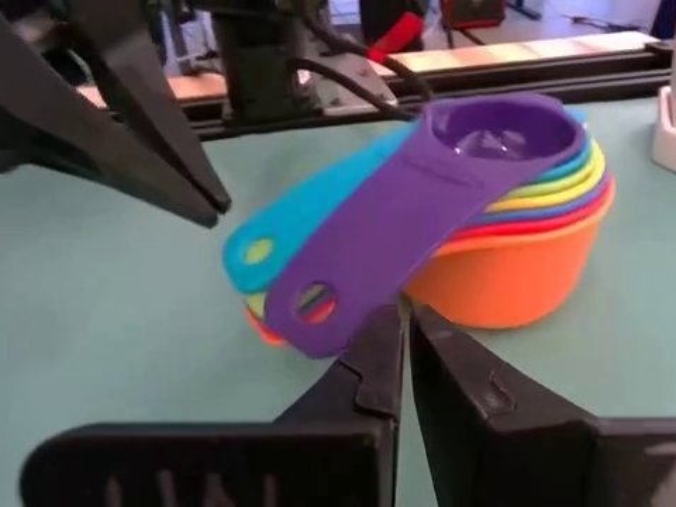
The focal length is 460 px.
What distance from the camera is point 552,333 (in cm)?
17.0

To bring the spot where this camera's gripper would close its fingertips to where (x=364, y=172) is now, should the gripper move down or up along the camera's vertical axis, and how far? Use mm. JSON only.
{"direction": "up", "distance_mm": 44}

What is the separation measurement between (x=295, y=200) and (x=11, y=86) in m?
0.080

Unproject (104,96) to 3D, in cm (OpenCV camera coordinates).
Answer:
(-7.2, -4.8, 14.7)

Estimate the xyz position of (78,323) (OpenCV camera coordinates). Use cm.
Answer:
(-10.8, 2.9, 19.9)

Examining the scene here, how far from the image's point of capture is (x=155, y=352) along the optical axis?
18.2cm

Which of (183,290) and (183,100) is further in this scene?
(183,100)

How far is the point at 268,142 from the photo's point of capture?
30.2 cm

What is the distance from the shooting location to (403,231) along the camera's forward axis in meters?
0.123

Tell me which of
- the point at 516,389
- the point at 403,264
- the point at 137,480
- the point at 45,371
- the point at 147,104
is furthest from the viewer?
the point at 45,371

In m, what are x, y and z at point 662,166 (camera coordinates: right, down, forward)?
(0.188, -0.050, 0.251)

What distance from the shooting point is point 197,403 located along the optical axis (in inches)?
6.40

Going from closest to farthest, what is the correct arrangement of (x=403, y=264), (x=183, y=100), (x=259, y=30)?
(x=403, y=264)
(x=259, y=30)
(x=183, y=100)

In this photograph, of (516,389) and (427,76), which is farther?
(427,76)

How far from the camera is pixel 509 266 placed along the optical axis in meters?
0.140

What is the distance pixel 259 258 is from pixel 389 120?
0.203m

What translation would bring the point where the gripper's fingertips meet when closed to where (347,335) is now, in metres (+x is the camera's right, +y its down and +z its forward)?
(-0.016, 0.001, 0.004)

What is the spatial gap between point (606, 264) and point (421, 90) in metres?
0.161

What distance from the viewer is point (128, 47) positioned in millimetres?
143

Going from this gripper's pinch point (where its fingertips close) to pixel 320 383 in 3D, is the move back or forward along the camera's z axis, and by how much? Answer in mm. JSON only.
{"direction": "back", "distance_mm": 39}

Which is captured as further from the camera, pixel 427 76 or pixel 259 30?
pixel 427 76

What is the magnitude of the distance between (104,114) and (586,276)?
190 mm

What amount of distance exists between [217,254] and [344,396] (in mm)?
173

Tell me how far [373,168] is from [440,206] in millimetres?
28

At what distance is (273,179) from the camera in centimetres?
26.8

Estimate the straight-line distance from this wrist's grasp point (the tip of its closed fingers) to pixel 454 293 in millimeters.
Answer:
49

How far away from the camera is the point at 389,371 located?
7.2cm
